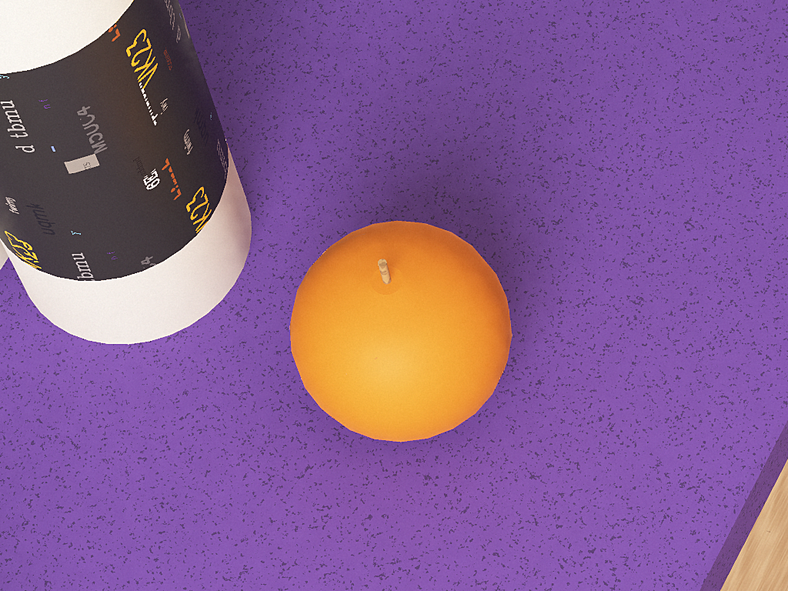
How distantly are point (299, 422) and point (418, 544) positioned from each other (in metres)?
0.056

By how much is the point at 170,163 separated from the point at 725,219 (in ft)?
0.583

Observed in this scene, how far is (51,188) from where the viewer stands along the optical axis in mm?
749

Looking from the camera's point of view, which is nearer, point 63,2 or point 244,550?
point 63,2

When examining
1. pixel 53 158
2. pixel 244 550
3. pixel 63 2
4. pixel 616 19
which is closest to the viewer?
pixel 63 2

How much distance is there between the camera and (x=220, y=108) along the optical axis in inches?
34.19

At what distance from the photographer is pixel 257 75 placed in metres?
0.873

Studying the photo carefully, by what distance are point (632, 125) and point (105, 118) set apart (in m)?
0.194

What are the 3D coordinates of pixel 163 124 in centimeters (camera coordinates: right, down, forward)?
(-6.5, -4.8, 75.0)

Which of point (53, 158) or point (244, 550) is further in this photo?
point (244, 550)

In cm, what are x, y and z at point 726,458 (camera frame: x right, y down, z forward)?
(9.8, 4.8, 78.3)

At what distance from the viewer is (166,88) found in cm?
74.3

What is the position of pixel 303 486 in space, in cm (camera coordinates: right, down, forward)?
(-2.7, 5.7, 79.7)

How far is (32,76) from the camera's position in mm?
702

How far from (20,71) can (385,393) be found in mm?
142

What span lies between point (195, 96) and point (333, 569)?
0.144 meters

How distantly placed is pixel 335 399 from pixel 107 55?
0.125m

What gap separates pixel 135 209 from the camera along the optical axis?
768 millimetres

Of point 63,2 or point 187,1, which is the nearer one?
point 63,2

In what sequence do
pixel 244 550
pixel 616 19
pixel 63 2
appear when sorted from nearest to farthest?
1. pixel 63 2
2. pixel 244 550
3. pixel 616 19

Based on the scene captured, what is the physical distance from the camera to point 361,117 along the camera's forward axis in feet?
2.820

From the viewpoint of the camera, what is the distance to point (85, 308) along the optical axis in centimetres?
81.2

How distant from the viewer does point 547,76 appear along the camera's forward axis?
858 millimetres
